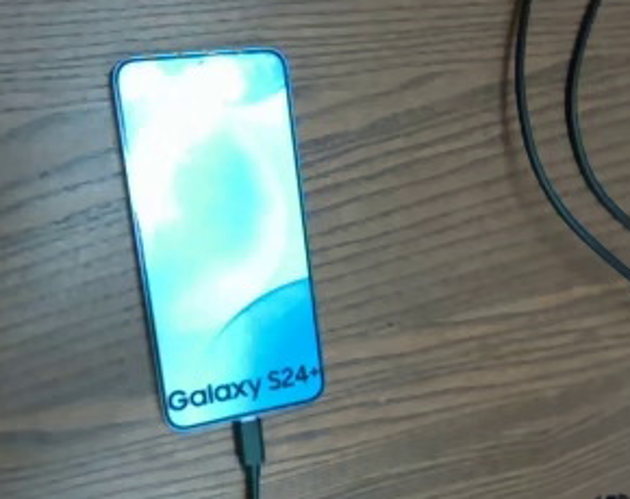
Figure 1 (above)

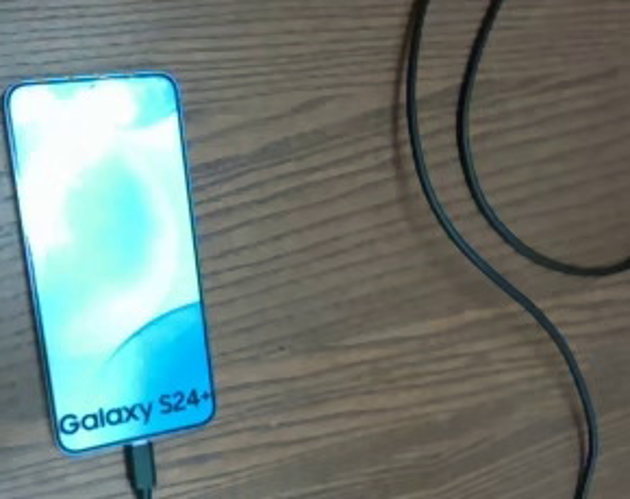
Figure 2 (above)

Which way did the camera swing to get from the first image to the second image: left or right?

right

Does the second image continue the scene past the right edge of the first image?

yes

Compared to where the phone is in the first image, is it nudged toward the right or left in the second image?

left

